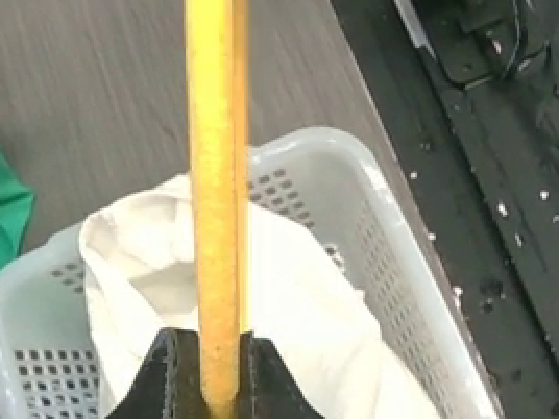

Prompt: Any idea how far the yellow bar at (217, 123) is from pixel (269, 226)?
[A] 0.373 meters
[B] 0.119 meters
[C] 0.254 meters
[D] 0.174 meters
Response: [A] 0.373 meters

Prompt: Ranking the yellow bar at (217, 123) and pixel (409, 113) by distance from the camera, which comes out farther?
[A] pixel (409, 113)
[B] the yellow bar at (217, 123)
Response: [A] pixel (409, 113)

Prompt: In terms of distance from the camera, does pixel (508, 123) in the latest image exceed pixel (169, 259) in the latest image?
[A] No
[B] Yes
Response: [B] Yes

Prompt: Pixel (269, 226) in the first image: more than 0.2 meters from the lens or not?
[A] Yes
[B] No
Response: [A] Yes

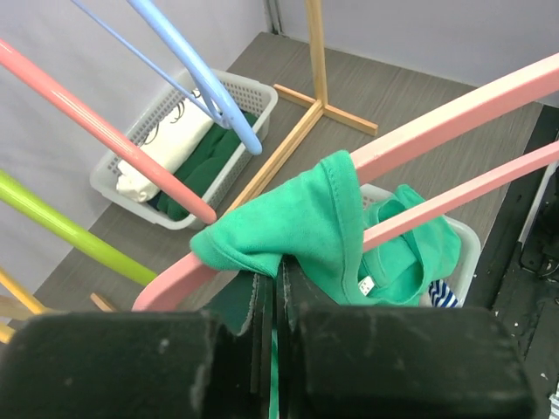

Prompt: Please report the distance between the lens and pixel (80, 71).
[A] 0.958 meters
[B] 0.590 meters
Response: [B] 0.590 meters

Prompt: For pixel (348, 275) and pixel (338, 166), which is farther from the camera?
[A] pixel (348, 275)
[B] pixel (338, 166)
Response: [A] pixel (348, 275)

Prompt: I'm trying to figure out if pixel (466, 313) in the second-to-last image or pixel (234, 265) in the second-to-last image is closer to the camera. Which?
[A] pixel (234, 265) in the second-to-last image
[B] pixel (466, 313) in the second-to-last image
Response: [A] pixel (234, 265) in the second-to-last image

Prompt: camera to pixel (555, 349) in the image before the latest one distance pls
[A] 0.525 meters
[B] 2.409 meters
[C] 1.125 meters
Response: [A] 0.525 meters

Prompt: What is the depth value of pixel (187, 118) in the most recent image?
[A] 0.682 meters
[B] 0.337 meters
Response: [A] 0.682 meters

